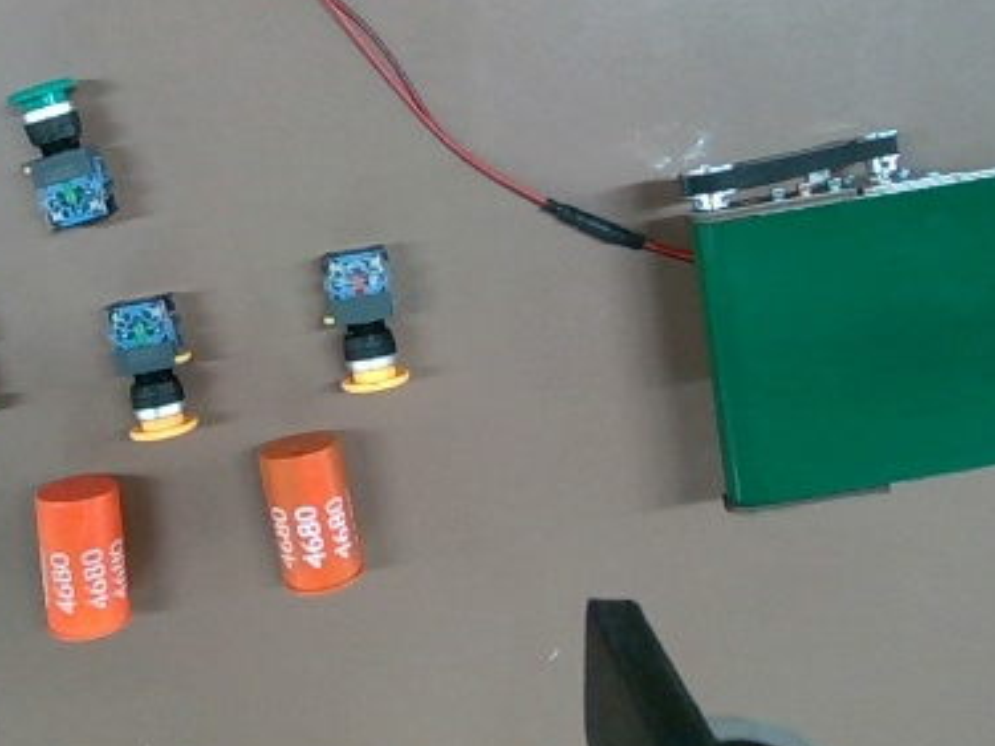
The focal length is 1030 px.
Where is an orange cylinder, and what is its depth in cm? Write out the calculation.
Position in the image: (306, 487)
Edge pixels: (297, 437), (327, 591)
Apparent size = √((327 - 297)² + (591 - 437)²) = 157 px
True size ≈ 8.5 cm
Distance from the camera = focal length · true size / apparent size = 1030 · 8.5 / 157 = 55.8 cm
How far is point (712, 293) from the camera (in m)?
0.516
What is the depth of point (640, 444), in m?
0.594
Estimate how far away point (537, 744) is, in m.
0.617
